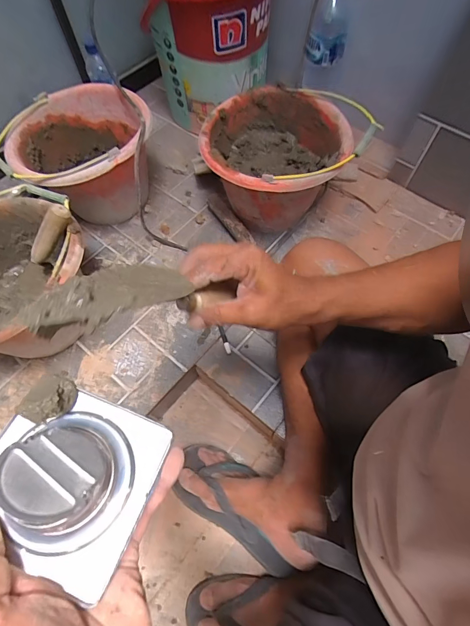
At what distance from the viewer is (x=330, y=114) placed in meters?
0.746

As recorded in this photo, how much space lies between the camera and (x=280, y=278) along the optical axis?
1.158 ft

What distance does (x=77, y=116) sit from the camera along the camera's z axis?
2.634ft

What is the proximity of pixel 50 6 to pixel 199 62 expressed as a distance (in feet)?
1.142

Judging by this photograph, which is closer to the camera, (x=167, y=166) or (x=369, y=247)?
(x=369, y=247)

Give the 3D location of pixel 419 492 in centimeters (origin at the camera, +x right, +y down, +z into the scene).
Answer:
(14.6, 14.2, 27.9)

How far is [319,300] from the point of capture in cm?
36.4

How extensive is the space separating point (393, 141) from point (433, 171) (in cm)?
14.5

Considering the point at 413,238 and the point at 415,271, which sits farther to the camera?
the point at 413,238

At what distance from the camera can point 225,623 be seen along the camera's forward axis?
0.534m

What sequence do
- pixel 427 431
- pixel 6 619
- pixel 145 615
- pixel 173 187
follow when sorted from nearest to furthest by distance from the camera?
pixel 6 619 → pixel 145 615 → pixel 427 431 → pixel 173 187

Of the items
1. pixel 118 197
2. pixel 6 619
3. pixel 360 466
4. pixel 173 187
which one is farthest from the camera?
pixel 173 187

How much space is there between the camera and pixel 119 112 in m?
0.801

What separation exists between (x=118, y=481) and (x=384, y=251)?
0.763 m

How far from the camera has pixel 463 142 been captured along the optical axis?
2.525ft

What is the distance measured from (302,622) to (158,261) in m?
0.658

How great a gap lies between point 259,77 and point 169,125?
28.0 centimetres

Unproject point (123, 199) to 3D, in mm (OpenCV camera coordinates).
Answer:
(-247, -250, 780)

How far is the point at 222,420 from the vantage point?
0.715 meters

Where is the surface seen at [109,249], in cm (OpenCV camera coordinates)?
(-28.8, -14.5, 80.6)

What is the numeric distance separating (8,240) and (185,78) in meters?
0.565

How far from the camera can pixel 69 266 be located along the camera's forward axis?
1.847ft

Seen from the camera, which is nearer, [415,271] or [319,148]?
[415,271]
